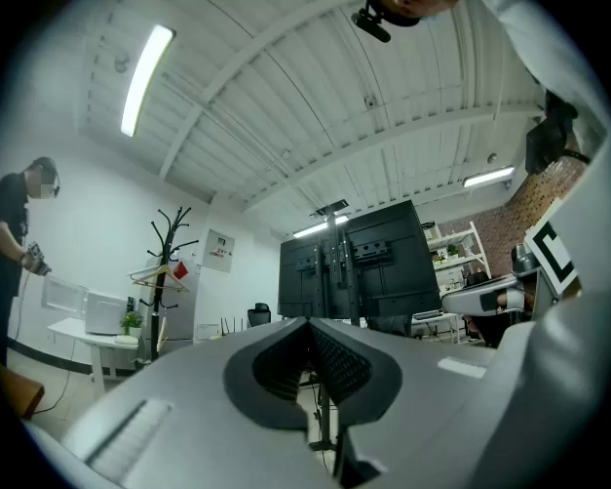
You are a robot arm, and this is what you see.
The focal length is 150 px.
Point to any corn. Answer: not in the image
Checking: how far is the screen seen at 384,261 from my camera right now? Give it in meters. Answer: 0.81
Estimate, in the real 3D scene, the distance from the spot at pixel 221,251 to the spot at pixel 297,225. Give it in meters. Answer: 1.89
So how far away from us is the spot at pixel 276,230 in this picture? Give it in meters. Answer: 3.65
